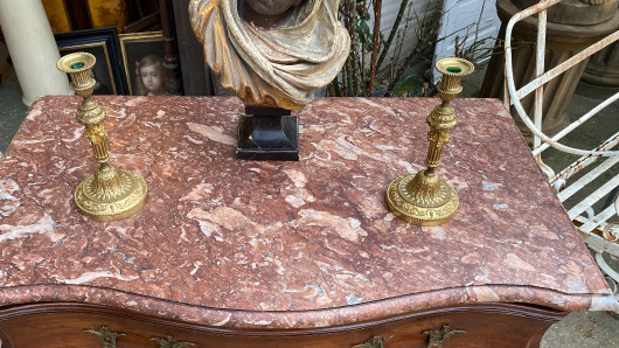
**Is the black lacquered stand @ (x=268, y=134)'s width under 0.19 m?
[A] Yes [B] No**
A

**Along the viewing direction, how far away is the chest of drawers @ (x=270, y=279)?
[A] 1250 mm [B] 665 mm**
A

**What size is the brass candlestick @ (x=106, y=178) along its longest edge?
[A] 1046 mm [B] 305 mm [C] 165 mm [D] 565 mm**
B

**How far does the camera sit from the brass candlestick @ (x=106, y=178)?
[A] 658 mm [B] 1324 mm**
B

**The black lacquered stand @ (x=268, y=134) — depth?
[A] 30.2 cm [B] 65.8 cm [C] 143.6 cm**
C

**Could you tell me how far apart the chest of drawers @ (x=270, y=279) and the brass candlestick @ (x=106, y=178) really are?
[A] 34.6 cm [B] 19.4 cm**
A

